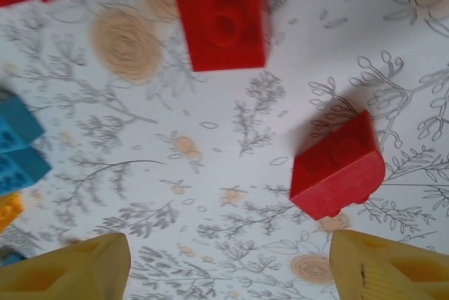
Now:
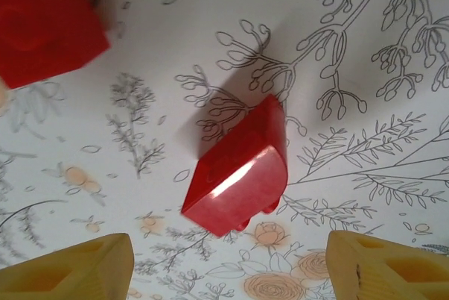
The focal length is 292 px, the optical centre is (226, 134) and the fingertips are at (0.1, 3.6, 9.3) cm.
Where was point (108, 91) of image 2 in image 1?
[247, 82]
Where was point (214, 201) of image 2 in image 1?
[322, 188]
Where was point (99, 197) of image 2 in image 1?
[196, 165]
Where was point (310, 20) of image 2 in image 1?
[440, 62]
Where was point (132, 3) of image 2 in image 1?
[299, 21]
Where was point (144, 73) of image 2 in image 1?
[284, 75]
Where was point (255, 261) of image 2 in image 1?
[311, 243]
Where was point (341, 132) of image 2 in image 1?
[430, 151]
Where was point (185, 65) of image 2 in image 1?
[322, 75]
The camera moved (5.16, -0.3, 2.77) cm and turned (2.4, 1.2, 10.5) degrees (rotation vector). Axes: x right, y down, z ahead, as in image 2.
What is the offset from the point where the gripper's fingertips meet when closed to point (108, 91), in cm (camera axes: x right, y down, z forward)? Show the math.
Same point in image 1: (247, 82)
Lens distortion: small
Without the rotation = (247, 82) rotated by (-2.4, -1.2, -10.5) degrees = (232, 92)
Parallax in x = 232 − 108 = 124 px
Pixels from centre = 232 − 226 = 6 px
Depth = (focal length × move right − pixels from centre × move ahead) / parallax = (292 × 5.16 − 6 × 2.77) / 124 = (1506.72 − 16.62) / 124 = 1490.1 / 124 = 12.0 cm
Right of the camera = (x − centre x) × depth / focal length = (108 − 226) × 12.0 / 292 = -4.8 cm
Down from the camera = (y − centre y) × depth / focal length = (91 − 134) × 12.0 / 292 = -1.8 cm
From the fingertips = (right, down, depth) − fingertips = (-4.8, -1.8, 12.0) − (0.1, 3.6, 9.3) = (-4.9, -5.4, 2.7) cm
Is that point where the fingertips would close? no
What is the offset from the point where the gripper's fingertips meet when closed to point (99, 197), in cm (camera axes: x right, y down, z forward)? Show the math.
Same point in image 1: (196, 165)
Lens distortion: small
Without the rotation = (196, 165) rotated by (-2.4, -1.2, -10.5) degrees = (197, 183)
Parallax in x = 197 − 99 = 98 px
Pixels from centre = 197 − 226 = -29 px
Depth = (focal length × move right − pixels from centre × move ahead) / parallax = (292 × 5.16 − (-29) × 2.77) / 98 = (1506.72 − (-80.33)) / 98 = 1587.05 / 98 = 16.2 cm
Right of the camera = (x − centre x) × depth / focal length = (99 − 226) × 16.2 / 292 = -7.0 cm
Down from the camera = (y − centre y) × depth / focal length = (197 − 134) × 16.2 / 292 = 3.5 cm
From the fingertips = (right, down, depth) − fingertips = (-7.0, 3.5, 16.2) − (0.1, 3.6, 9.3) = (-7.1, -0.1, 6.9) cm
Is that point where the fingertips would close? no
